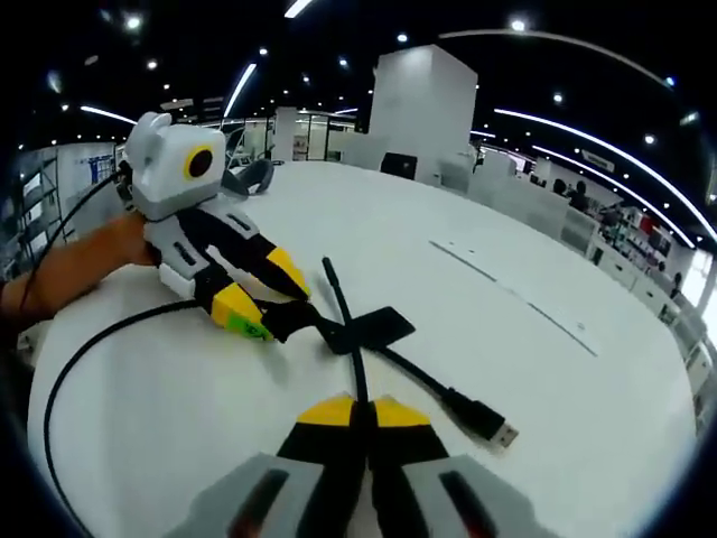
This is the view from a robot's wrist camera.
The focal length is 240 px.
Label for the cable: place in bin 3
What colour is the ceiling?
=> Black
The spot at (493, 425) or the spot at (381, 328): which one is nearer the camera?
=> Looks like the spot at (493, 425).
Verify: the spot at (486, 278) has smaller depth from the camera than the spot at (441, 159).
=> Yes
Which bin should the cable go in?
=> The cable should go in bin 3.
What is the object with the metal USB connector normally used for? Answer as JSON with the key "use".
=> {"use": "charging devices or transferring data"}
I want to know how far the spot at (400, 165) is from the white pillar at (421, 105). Give it in centimetres.
=> Straight line: 80.0 cm.
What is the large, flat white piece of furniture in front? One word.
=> Table
